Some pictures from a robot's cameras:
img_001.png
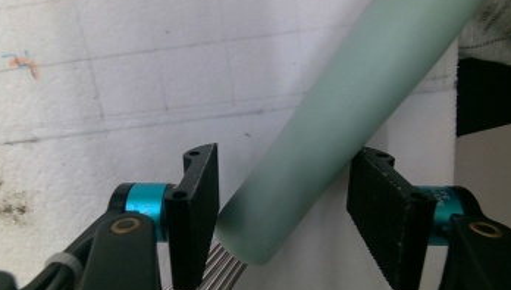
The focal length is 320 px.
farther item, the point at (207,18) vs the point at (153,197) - the point at (207,18)
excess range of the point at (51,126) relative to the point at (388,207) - 0.042 metres
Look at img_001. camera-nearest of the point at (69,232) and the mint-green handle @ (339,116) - the mint-green handle @ (339,116)
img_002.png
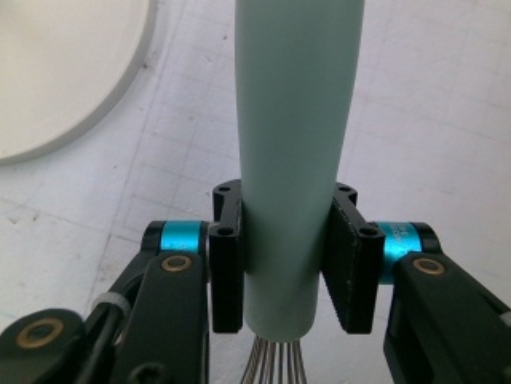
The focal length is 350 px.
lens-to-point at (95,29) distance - 0.201 metres
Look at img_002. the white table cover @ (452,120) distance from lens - 0.214 metres
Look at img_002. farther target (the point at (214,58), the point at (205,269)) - the point at (214,58)
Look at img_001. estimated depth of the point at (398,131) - 0.111 metres
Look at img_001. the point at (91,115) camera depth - 0.113 metres
